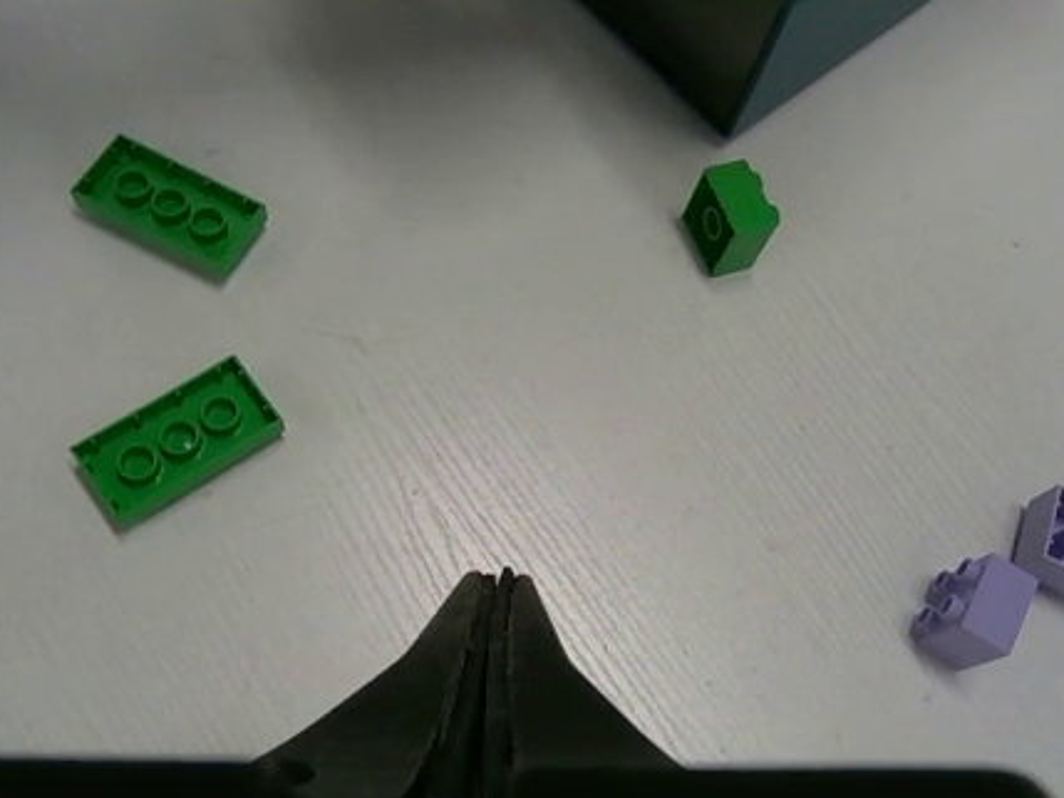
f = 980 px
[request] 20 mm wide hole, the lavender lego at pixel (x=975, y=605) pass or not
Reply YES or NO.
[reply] NO
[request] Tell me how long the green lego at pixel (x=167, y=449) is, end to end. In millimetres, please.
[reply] ~65 mm
